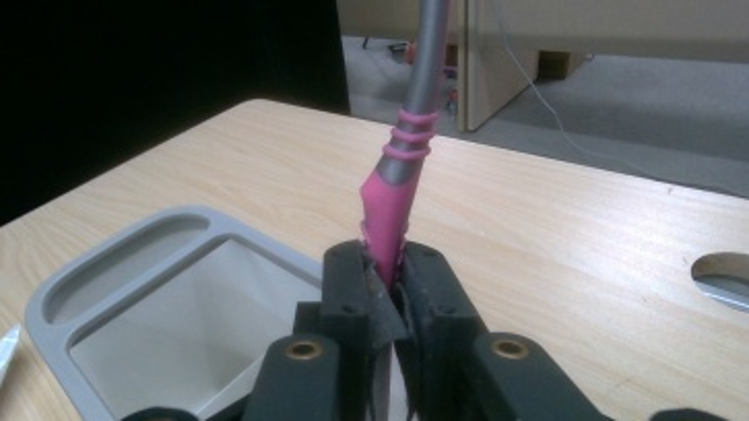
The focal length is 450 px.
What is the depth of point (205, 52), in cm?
86.1
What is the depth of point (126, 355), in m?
0.16
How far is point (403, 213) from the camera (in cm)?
9.4
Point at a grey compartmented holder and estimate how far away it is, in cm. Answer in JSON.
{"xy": [157, 316], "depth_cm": 16.9}
